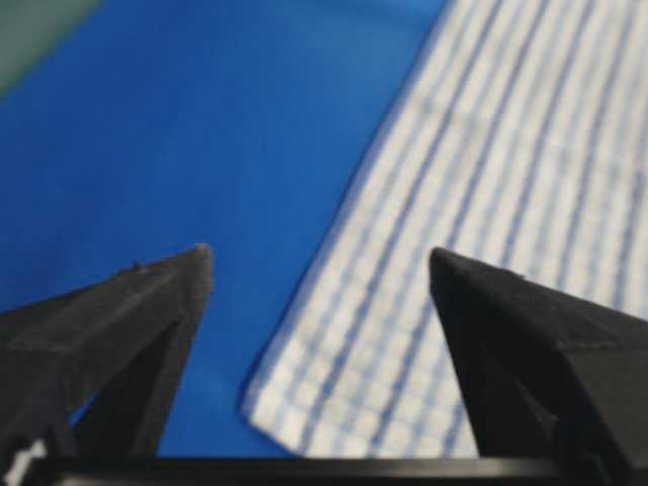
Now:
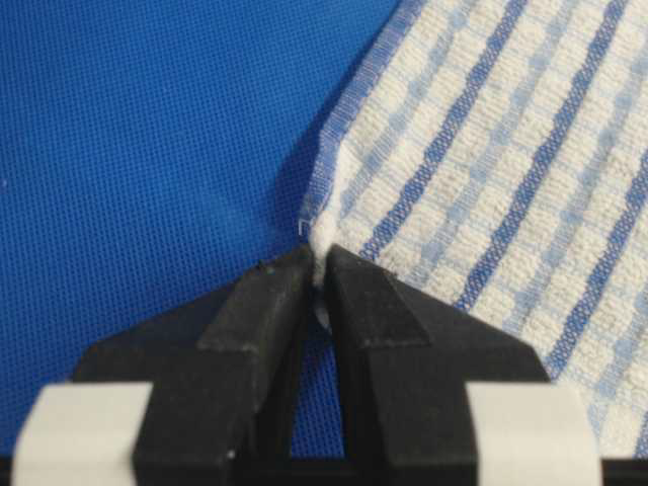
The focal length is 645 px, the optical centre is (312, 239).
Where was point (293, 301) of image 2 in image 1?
on the gripper
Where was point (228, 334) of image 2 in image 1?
on the gripper
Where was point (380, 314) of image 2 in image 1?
on the gripper
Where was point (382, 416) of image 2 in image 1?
on the gripper
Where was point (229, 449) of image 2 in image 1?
on the gripper
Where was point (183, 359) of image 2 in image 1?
on the gripper
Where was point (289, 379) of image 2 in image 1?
on the gripper
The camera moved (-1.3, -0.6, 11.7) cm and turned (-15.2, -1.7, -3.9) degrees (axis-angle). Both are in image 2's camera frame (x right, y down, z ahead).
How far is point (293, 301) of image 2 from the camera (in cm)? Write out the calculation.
In image 1: it moves with the camera, so can't triangulate
Depth ≈ 12.5 cm
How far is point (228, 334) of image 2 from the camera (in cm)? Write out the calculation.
In image 1: it moves with the camera, so can't triangulate
Depth ≈ 9.8 cm
